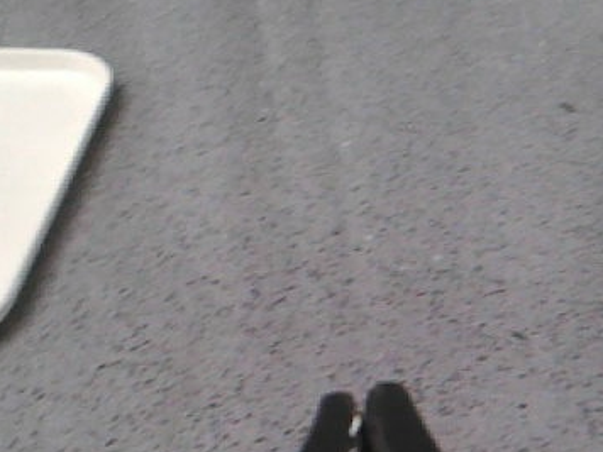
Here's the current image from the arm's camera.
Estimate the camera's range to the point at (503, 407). 287 mm
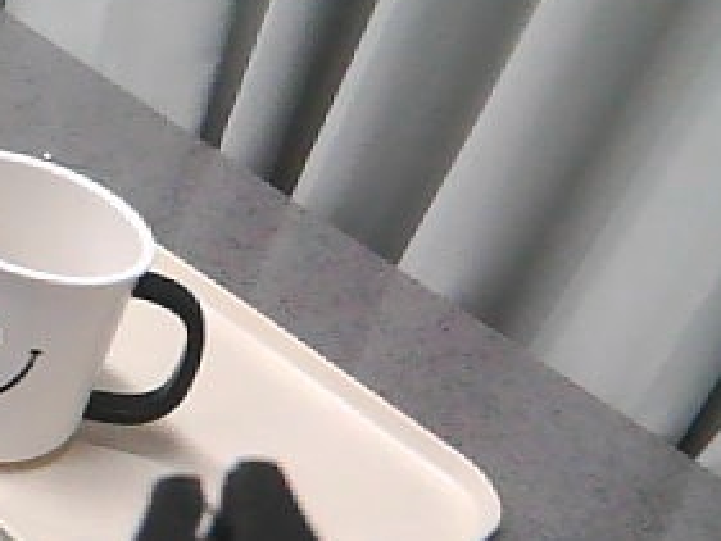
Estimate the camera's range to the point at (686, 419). 721 mm
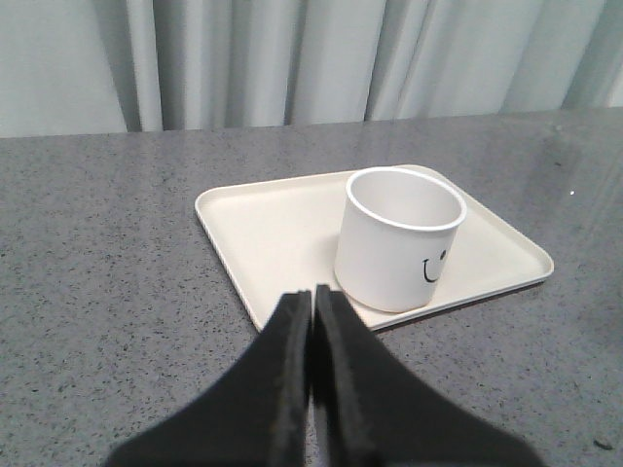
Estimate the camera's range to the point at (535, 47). 851 mm
